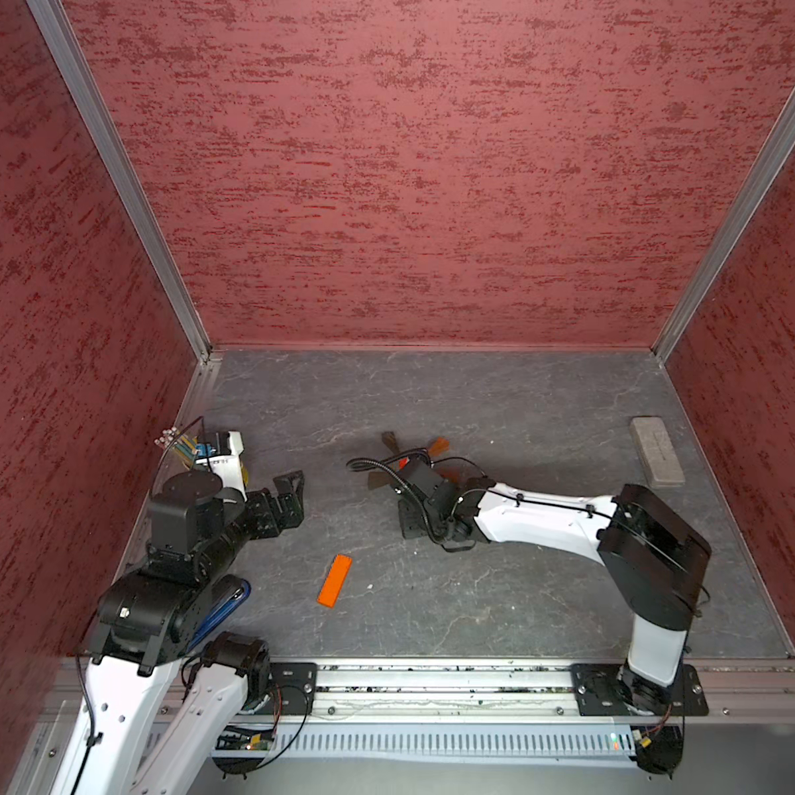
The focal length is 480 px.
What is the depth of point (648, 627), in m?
0.56
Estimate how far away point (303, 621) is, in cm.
82.3
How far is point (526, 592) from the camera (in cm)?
85.7
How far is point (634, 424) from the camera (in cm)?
106.2
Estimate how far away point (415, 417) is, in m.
1.11
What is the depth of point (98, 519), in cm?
86.6
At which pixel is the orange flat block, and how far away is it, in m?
(339, 569), 0.872 m
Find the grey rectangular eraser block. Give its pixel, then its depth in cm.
(650, 432), 103.7 cm
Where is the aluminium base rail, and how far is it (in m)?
(341, 686), 0.769 m
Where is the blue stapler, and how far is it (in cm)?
(212, 623), 80.7 cm
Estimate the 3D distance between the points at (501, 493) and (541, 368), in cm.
64.0
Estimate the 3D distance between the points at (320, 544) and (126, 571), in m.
0.38
